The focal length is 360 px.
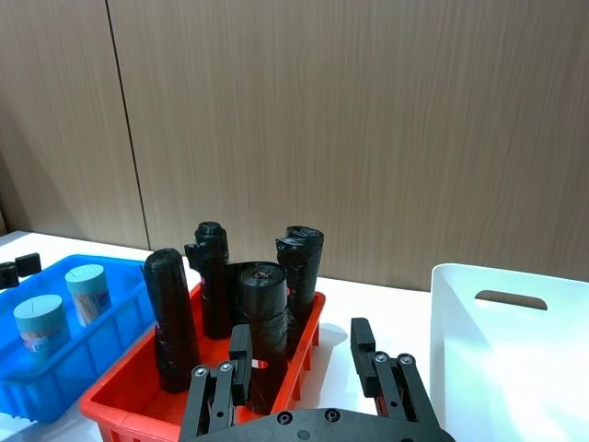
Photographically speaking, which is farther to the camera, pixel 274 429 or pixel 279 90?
pixel 279 90

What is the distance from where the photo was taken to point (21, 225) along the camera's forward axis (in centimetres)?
85.9

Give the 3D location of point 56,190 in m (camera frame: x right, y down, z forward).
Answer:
(-0.517, -0.068, 0.786)

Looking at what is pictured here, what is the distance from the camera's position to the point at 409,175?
548 millimetres

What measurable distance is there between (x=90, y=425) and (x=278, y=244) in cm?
27.3

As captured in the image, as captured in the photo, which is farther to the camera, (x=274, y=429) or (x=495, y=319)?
(x=495, y=319)

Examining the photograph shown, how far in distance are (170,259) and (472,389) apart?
368mm

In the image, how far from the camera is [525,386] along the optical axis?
0.411 metres

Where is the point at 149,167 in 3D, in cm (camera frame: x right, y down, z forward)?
(-27.5, -10.4, 69.1)

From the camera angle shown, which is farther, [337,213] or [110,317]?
[337,213]

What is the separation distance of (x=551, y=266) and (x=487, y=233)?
0.336 feet

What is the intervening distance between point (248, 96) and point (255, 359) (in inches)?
16.18

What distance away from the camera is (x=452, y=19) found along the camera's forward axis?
0.463 m

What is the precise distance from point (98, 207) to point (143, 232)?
0.383ft

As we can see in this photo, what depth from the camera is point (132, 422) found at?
0.967ft

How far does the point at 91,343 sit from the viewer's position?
412mm

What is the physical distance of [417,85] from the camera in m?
0.502

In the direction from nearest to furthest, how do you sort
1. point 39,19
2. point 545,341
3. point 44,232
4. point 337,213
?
point 545,341, point 337,213, point 39,19, point 44,232

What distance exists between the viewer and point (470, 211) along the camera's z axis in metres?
0.538

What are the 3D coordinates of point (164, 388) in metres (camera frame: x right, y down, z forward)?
(-0.145, 0.188, 0.406)

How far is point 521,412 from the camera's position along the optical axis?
1.252 ft

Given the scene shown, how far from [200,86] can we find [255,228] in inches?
10.35

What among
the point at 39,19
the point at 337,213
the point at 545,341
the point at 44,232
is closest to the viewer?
the point at 545,341
